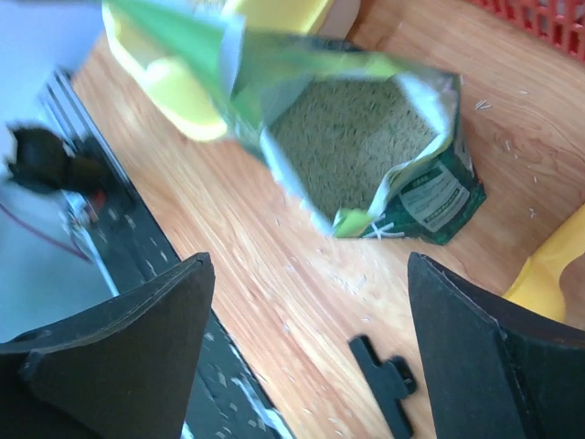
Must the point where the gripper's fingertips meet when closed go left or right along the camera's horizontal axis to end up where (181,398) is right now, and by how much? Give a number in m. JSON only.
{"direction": "left", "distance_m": 0.034}

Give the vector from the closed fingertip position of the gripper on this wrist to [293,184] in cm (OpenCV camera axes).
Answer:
(0.0, -3.4, 4.3)

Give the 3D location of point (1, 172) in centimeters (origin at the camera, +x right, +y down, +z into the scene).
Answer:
(-37.0, -6.0, 51.1)

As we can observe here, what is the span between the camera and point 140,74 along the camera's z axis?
408 millimetres

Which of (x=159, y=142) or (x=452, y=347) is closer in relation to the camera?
(x=452, y=347)

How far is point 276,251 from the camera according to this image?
463 mm

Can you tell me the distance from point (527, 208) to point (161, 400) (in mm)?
336

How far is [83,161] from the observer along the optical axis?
2.023 ft

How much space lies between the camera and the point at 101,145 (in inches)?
26.72

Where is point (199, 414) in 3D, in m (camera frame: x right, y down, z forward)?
(-0.112, 0.236, 0.479)

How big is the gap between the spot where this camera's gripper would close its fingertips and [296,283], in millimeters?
298

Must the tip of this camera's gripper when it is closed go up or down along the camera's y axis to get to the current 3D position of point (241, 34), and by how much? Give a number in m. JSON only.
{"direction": "up", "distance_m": 0.092}

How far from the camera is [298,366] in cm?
42.5

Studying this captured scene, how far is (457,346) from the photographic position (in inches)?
3.75

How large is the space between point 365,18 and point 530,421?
0.468 meters

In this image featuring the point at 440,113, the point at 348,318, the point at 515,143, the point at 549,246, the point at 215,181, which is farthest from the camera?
the point at 215,181

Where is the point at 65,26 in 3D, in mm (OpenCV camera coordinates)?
(-431, -366, 757)

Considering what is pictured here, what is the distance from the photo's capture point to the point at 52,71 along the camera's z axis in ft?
2.619

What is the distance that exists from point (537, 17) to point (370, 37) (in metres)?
0.180

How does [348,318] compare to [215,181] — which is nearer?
[348,318]

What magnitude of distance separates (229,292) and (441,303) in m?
0.407

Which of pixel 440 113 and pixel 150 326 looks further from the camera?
pixel 440 113

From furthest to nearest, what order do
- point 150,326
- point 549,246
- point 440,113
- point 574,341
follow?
point 549,246
point 440,113
point 150,326
point 574,341

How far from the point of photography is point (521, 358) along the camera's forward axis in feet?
0.216

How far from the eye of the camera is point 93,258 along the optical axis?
0.641 meters

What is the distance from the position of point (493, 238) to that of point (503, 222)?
16 mm
